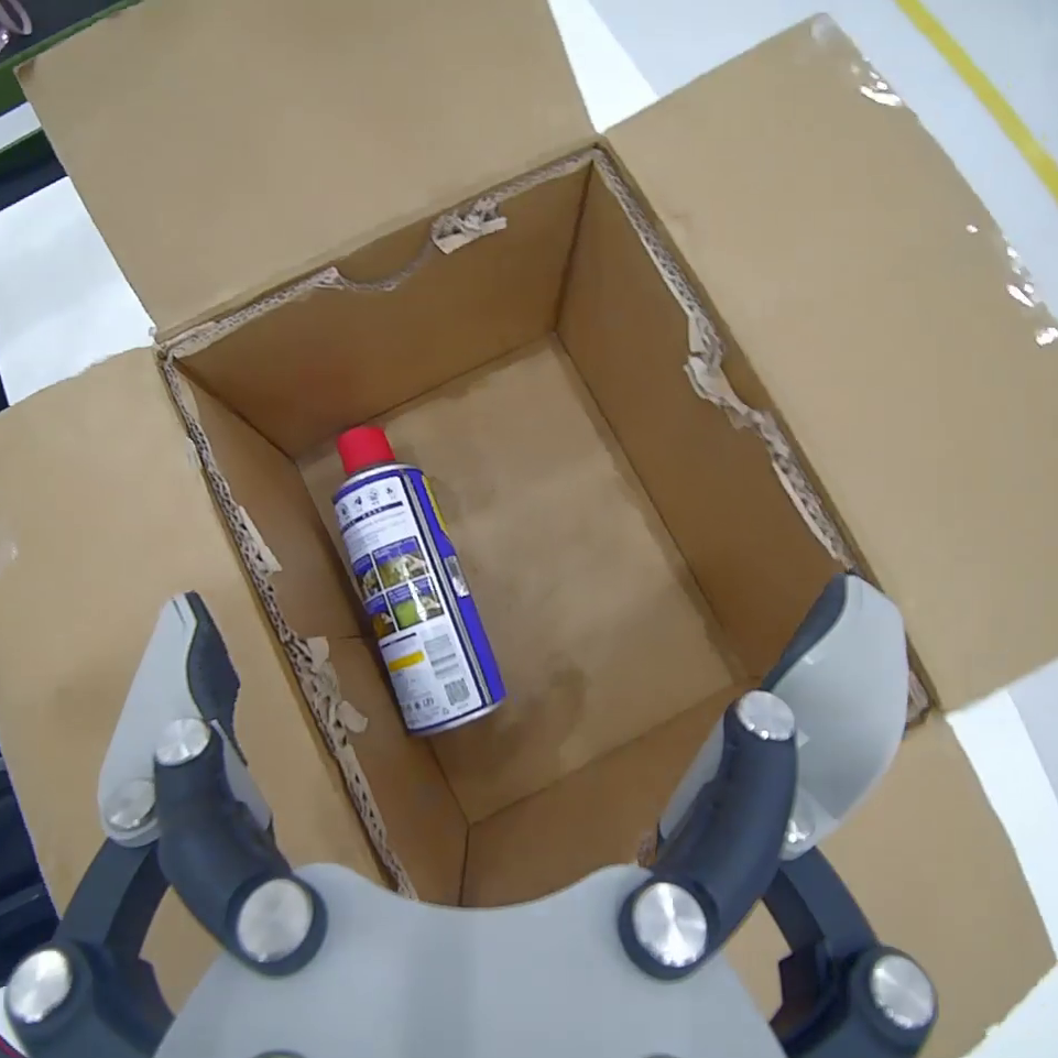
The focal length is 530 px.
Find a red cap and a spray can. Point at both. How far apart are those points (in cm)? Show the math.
Red cap: at (360, 446), depth ≈ 33.2 cm
Spray can: at (418, 603), depth ≈ 30.4 cm
Difference in the image plane ≈ 10.5 cm
Depth difference = 33.2 - 30.4 = 2.8 cm
Distance = √(difference in the image plane² + depth difference²) = √(10.5² + 2.8²) = 10.9 cm
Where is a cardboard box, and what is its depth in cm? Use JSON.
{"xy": [707, 357], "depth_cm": 23.9}
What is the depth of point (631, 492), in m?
0.38
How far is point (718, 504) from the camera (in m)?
0.29
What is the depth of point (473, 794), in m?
0.35
